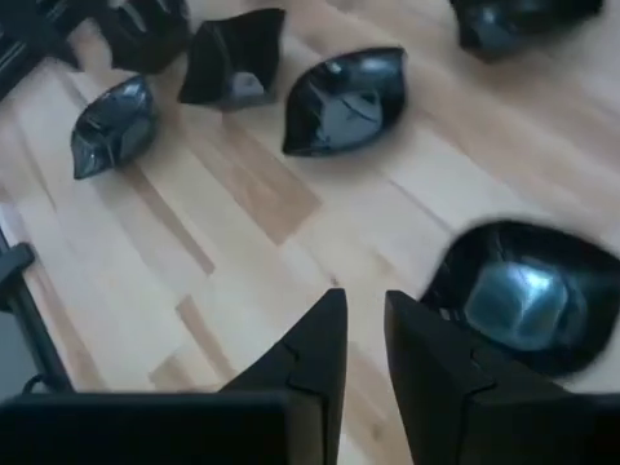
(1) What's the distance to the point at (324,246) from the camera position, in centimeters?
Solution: 29.5
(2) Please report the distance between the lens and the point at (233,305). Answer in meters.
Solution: 0.307
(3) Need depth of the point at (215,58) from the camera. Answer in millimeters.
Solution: 361
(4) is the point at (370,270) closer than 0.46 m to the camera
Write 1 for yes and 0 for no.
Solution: 1
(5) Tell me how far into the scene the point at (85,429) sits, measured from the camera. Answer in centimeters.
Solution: 3.6
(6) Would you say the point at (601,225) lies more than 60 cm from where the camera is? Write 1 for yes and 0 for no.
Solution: 0
